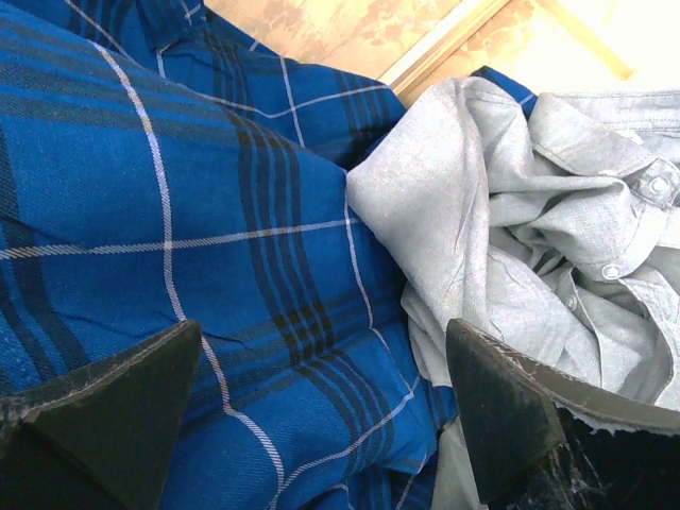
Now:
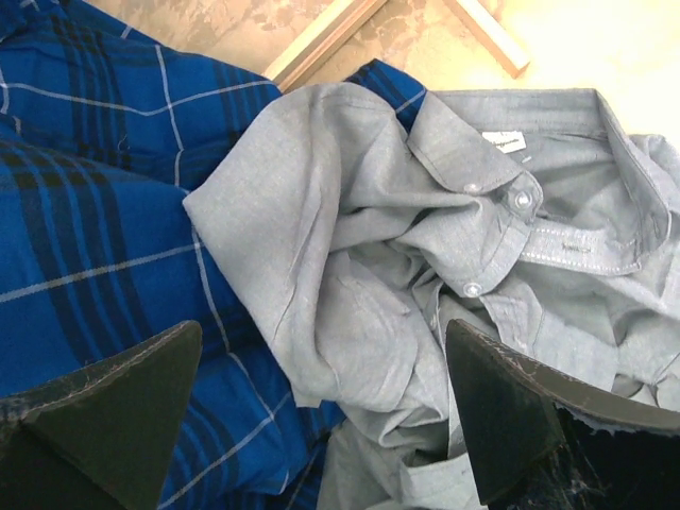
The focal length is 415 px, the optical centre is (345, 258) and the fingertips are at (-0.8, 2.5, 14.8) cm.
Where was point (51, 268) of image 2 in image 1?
[251, 220]
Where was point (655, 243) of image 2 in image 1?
out of view
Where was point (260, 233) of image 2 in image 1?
[428, 202]
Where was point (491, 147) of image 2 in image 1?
[620, 138]
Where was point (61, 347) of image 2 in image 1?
[255, 295]
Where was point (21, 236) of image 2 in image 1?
[234, 186]
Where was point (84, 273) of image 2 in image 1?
[271, 230]
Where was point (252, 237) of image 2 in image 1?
[419, 206]
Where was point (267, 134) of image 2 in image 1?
[429, 113]
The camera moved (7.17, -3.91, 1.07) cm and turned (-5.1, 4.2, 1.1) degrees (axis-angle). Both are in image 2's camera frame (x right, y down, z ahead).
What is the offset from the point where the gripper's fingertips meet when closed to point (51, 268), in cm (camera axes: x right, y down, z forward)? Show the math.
In image 1: (251, 220)
Lens distortion: small
Corrected for the turn = (251, 220) rotated by (5.1, -4.2, -1.1) degrees = (216, 183)
Parallax in x = 216 - 51 = 165 px
Pixels from centre = 216 - 345 = -129 px
Depth = (focal length × move right - pixels from centre × move ahead) / parallax = (415 × 7.17 - (-129) × 1.07) / 165 = (2975.55 - (-138.03)) / 165 = 3113.58 / 165 = 18.9 cm
Right of the camera ≈ -13.6 cm
Down from the camera ≈ 0.4 cm
From the fingertips = (right, down, depth) - fingertips = (-13.6, 0.4, 18.9) - (-0.8, 2.5, 14.8) = (-12.8, -2.1, 4.1) cm
If I closed now, would that point be between the fingertips? no
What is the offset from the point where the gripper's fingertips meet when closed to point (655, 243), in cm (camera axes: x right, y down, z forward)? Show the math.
In image 1: out of view, so can't triangulate
Depth by eye ≈ 27.2 cm
Right of the camera ≈ 20.6 cm
Down from the camera ≈ -1.0 cm
From the fingertips = (right, down, depth) - fingertips = (20.6, -1.0, 27.2) - (-0.8, 2.5, 14.8) = (21.4, -3.5, 12.4) cm
If I closed now, would that point be between the fingertips? no
